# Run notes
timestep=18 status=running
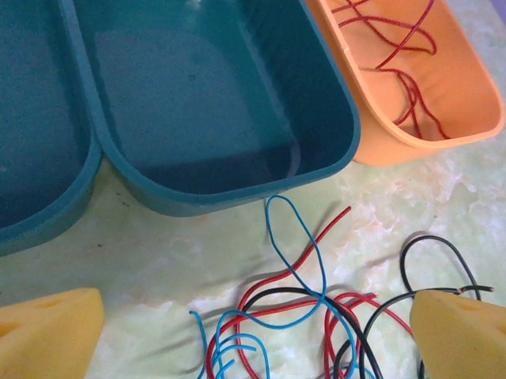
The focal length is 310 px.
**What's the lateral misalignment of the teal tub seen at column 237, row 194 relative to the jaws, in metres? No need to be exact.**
left 0.01 m

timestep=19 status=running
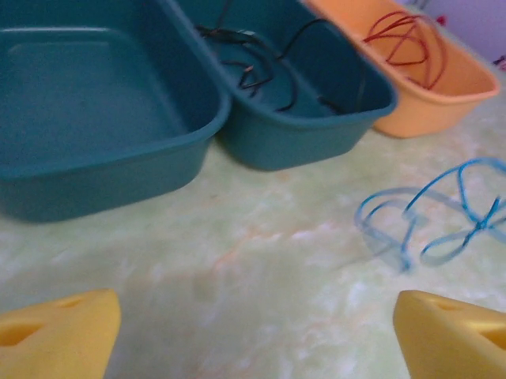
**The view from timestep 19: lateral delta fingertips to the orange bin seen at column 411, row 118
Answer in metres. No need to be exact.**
right 0.15 m

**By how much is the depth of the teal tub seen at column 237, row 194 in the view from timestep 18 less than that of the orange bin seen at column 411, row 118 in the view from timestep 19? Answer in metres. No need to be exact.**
0.15 m

